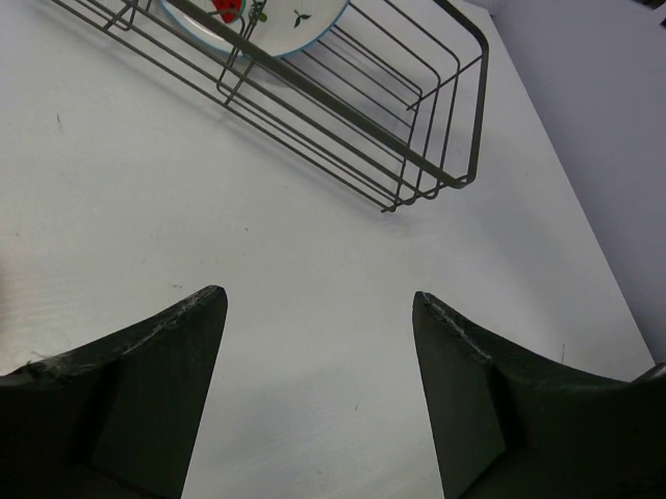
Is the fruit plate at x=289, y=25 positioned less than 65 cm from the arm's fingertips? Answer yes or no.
Yes.

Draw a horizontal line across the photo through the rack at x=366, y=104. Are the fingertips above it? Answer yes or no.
No.

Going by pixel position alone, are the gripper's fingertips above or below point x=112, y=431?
Above.

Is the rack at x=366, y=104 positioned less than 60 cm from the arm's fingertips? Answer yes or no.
Yes.

